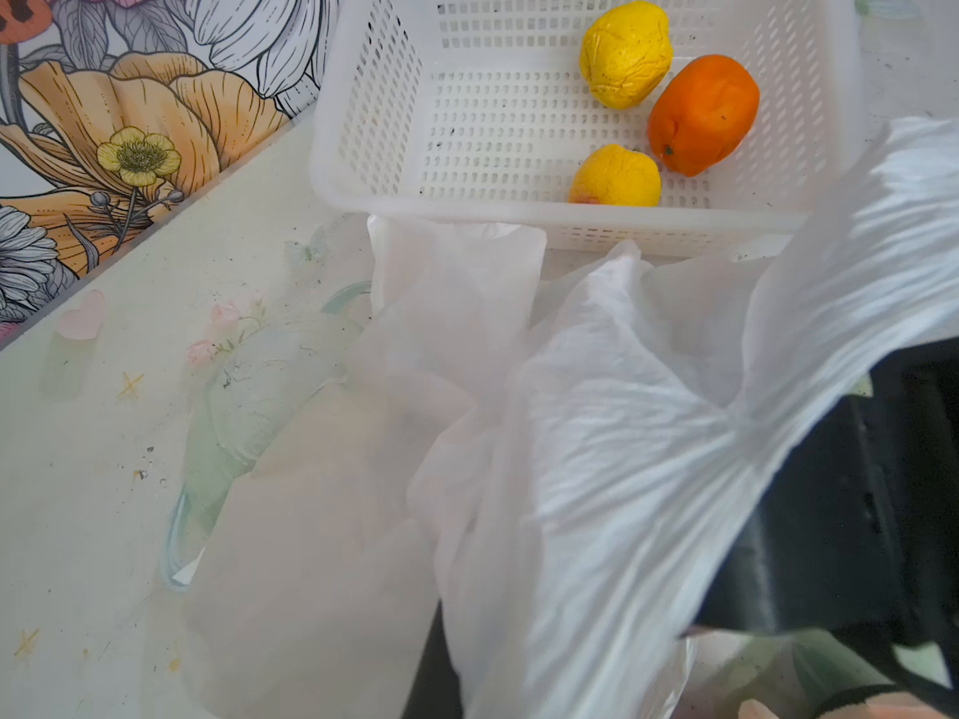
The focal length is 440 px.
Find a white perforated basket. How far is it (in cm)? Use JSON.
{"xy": [462, 122], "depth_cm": 42.3}
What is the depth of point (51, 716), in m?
0.330
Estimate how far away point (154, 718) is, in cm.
32.0
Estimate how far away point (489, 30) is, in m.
0.415
